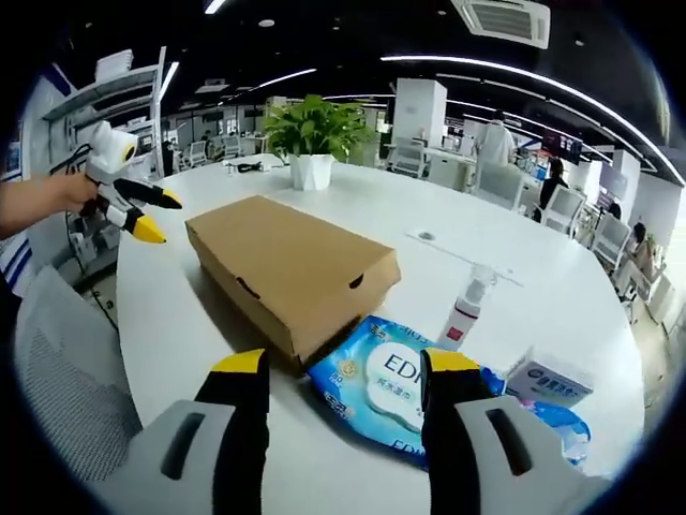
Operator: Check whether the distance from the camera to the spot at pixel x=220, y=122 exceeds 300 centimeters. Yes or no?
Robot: Yes.
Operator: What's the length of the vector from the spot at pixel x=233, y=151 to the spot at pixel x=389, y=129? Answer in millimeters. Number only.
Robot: 4291
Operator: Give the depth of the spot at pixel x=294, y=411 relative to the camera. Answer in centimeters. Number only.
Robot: 17.5
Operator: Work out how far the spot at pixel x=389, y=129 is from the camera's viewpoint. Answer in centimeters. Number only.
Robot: 545.7
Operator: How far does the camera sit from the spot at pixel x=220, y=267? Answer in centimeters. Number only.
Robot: 22.7
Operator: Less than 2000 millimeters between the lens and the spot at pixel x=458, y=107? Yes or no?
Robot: No.
